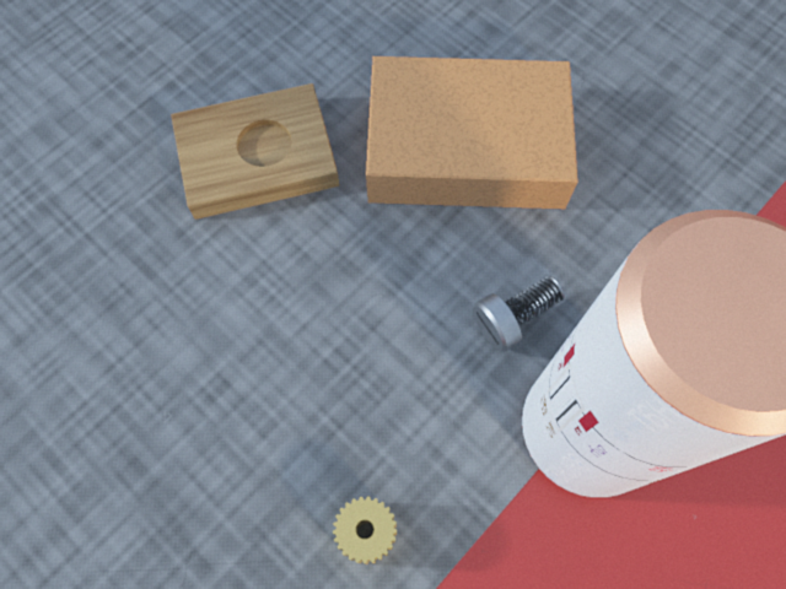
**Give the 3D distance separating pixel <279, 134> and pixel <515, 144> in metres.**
~0.104 meters

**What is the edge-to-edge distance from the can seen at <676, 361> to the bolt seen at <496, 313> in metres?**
~0.015 meters

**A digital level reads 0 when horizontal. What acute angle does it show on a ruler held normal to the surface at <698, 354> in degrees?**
~90°

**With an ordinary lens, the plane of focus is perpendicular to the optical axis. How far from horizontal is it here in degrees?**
~21°

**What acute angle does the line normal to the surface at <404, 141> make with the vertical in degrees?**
~0°

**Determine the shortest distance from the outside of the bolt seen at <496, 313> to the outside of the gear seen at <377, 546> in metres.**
~0.074 meters

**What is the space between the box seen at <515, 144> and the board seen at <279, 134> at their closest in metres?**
~0.013 meters

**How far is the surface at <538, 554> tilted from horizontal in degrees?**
~0°

